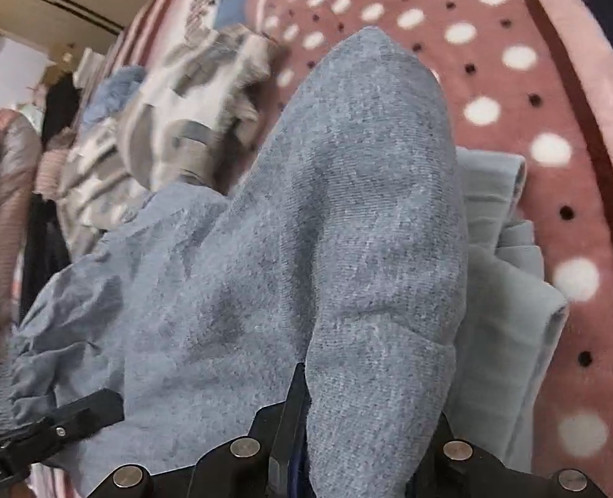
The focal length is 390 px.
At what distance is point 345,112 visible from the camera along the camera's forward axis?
9.3 centimetres

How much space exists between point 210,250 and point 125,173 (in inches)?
13.58

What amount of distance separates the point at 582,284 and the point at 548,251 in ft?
0.067

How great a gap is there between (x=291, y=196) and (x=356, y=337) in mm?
45

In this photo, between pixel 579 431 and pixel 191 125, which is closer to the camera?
pixel 579 431

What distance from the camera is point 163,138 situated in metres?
0.300

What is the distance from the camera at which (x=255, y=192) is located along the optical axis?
0.425 ft

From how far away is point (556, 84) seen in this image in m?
0.151

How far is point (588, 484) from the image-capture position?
0.168ft

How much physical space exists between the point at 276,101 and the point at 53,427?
27.5 cm

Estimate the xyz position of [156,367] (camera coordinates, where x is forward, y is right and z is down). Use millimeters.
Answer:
(157, -68, 52)

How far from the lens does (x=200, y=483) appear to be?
0.210ft

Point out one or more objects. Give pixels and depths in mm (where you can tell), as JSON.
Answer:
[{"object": "dotted band", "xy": [529, 104]}, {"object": "pants", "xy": [311, 241], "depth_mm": 102}, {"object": "folded light-blue garment", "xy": [517, 279]}]

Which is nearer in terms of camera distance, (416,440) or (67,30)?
(416,440)

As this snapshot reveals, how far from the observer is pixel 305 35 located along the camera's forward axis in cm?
29.9

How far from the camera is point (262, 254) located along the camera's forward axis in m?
0.120

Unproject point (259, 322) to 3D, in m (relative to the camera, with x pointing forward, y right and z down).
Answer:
(0.122, -0.015, 0.023)

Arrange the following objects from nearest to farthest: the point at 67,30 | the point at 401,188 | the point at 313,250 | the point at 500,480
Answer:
1. the point at 500,480
2. the point at 401,188
3. the point at 313,250
4. the point at 67,30
